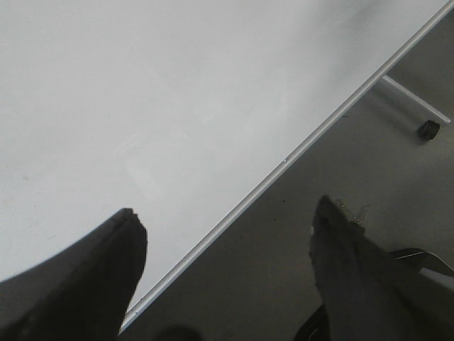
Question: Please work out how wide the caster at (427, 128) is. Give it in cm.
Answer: Something like 7.0 centimetres.

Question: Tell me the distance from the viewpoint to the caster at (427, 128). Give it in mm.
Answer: 1188 millimetres from the camera.

